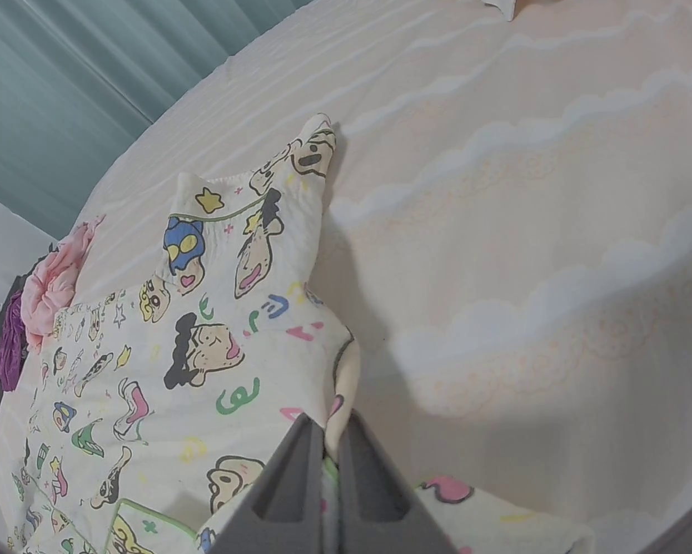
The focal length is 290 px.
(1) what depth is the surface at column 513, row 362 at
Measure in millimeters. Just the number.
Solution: 80
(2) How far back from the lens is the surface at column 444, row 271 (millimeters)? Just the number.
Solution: 104
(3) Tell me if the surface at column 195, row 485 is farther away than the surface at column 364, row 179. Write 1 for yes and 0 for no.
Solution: 0
